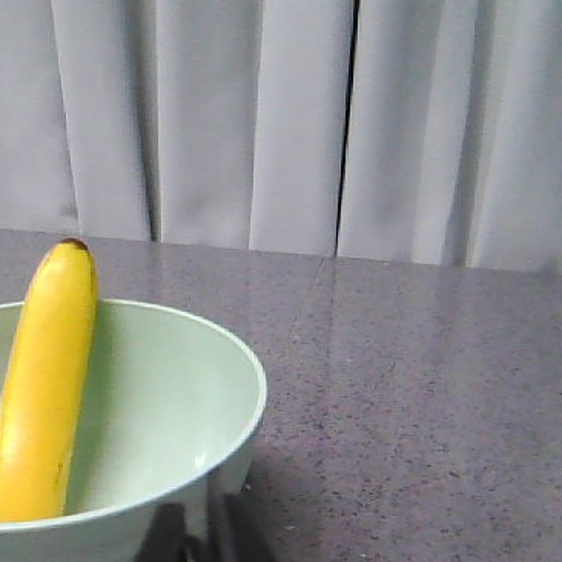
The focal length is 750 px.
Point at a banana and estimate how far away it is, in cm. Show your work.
Location: (26, 479)
Edges: (5, 376), (82, 389)
Apparent size = √((82 − 5)² + (389 − 376)²) = 78 px
True size ≈ 3.9 cm
Distance = focal length × true size / apparent size = 750 × 3.9 / 78 = 37.5 cm
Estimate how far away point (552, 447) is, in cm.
45.0
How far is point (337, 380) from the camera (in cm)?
53.0
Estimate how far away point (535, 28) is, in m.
0.62
